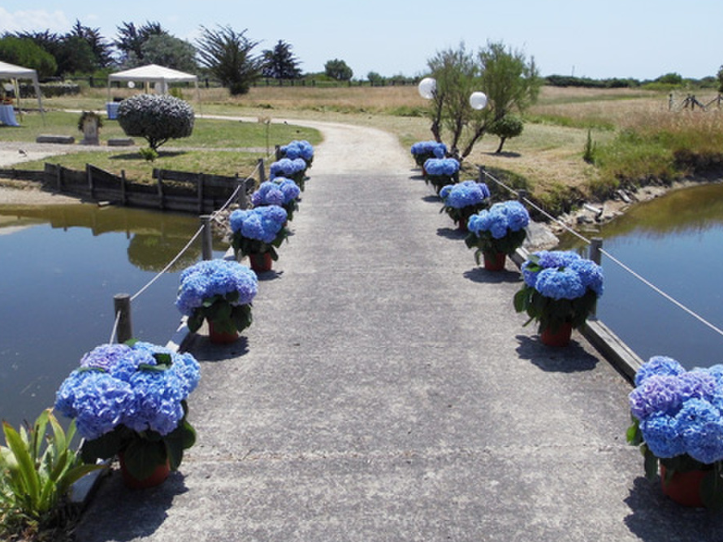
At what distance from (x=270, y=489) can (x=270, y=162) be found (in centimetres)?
1821

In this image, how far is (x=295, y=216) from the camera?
14.3m

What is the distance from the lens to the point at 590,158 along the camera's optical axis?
83.7 feet

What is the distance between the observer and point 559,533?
14.1 ft

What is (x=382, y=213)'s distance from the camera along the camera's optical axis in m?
14.6

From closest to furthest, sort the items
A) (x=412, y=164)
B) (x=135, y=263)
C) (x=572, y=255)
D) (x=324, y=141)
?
(x=572, y=255), (x=135, y=263), (x=412, y=164), (x=324, y=141)

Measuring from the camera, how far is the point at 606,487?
4.77 meters

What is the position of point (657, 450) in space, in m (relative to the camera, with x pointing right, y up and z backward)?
(1.81, -1.10, -4.30)

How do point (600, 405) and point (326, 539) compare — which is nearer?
point (326, 539)

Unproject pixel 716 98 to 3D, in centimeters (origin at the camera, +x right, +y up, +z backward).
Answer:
(2226, 1081, -4376)

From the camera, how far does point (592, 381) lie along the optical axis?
6401mm

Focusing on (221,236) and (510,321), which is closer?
(510,321)

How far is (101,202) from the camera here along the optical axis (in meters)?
23.3

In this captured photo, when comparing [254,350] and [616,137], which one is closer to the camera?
[254,350]

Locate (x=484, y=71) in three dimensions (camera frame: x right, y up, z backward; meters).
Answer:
(3.92, 6.37, -22.40)

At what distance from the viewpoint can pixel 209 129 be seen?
3343 centimetres

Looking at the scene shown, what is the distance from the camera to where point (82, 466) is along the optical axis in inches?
180

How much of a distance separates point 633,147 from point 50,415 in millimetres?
27005

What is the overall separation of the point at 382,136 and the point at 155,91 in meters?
18.8

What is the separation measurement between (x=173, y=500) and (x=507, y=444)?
2417 millimetres

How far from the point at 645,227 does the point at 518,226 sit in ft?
43.0

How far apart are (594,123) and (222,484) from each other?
3402 centimetres

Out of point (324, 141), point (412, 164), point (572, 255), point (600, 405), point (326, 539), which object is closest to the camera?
point (326, 539)
